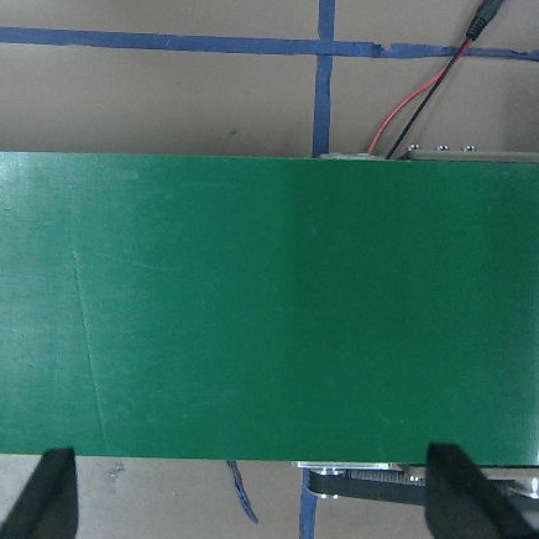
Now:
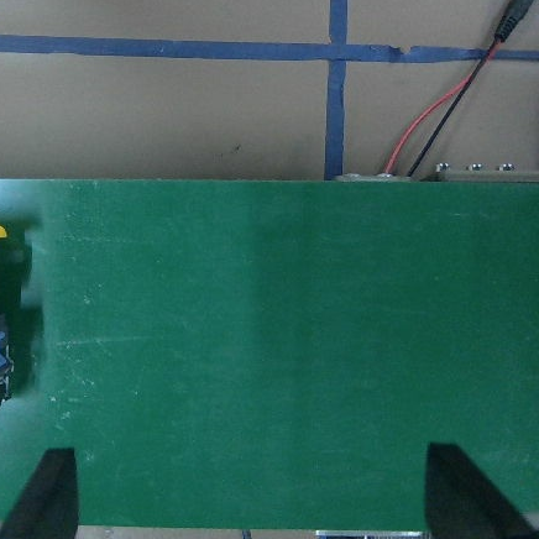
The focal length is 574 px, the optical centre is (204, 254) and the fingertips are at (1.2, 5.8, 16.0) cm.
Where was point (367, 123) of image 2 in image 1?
[351, 110]
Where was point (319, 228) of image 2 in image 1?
[306, 199]
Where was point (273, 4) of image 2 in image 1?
[268, 4]
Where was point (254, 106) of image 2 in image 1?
[249, 95]
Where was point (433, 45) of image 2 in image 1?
[411, 42]
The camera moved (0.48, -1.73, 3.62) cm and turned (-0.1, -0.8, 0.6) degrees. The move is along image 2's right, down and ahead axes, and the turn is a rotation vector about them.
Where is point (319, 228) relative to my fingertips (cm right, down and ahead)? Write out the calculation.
Match in image 1: (306, 199)
Lens distortion: small
Without the rotation = (306, 199) rotated by (0.1, 0.8, -0.6) degrees = (314, 197)
Parallax in y = 197 - 228 = -31 px
Pixels from centre = 197 - 254 = -57 px
Depth = (focal length * move down - pixels from centre * move ahead) / parallax = (574 * (-1.73) - (-57) * 3.62) / (-31) = (-993.02 - (-206.34)) / (-31) = -786.68 / (-31) = 25.4 cm
Right of the camera = (x - centre x) * depth / focal length = (319 - 204) * 25.4 / 574 = 5.1 cm
Down from the camera = (y - centre y) * depth / focal length = (228 - 254) * 25.4 / 574 = -1.2 cm
Offset = (right, down, depth) - fingertips = (5.1, -1.2, 25.4) - (1.2, 5.8, 16.0) = (3.9, -7.0, 9.4) cm
Would closing now pinch that exact spot? no
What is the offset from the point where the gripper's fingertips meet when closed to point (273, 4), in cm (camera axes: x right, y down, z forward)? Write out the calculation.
Match in image 1: (268, 4)
Lens distortion: small
Without the rotation = (268, 4) rotated by (0.1, 0.8, -0.6) degrees = (274, 2)
Parallax in y = 2 - 4 = -2 px, too small to triangulate
Estimated depth ~ 32.8 cm
Right of the camera = (x - centre x) * depth / focal length = (273 - 204) * 32.8 / 574 = 3.9 cm
Down from the camera = (y - centre y) * depth / focal length = (4 - 254) * 32.8 / 574 = -14.3 cm
Offset = (right, down, depth) - fingertips = (3.9, -14.3, 32.8) - (1.2, 5.8, 16.0) = (2.7, -20.1, 16.8) cm
Would closing now pinch that exact spot? no
